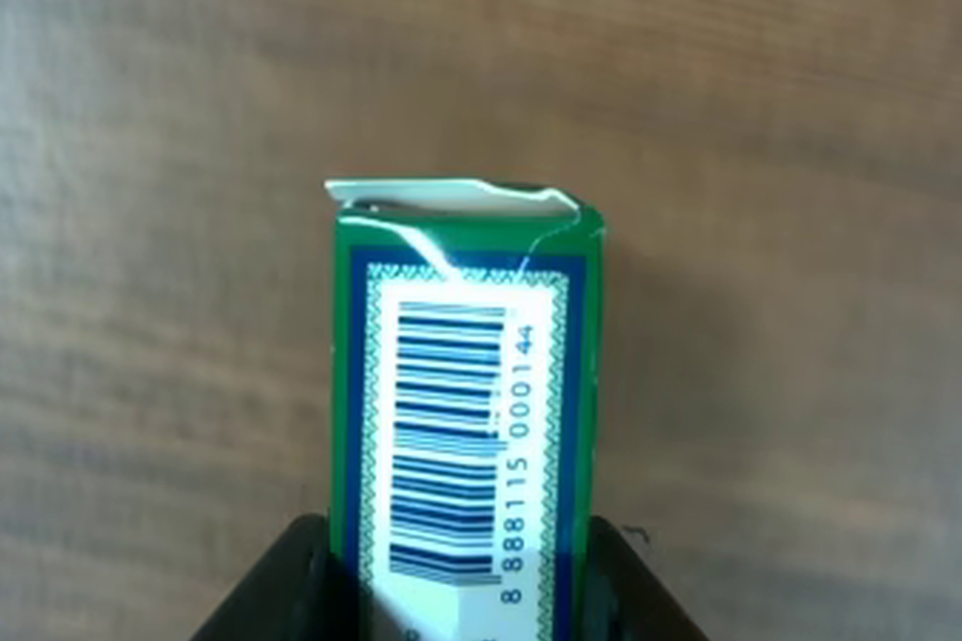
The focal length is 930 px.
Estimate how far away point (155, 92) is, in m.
0.12
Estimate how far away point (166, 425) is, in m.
0.12
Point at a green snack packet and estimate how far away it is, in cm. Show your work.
Pixel: (465, 252)
Edge pixels: (331, 457), (590, 457)
Apparent size = 590 − 331 = 259 px
Real size ≈ 2.3 cm
Distance from the camera = focal length × real size / apparent size = 930 × 2.3 / 259 = 8.3 cm
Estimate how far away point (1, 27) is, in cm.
12.5
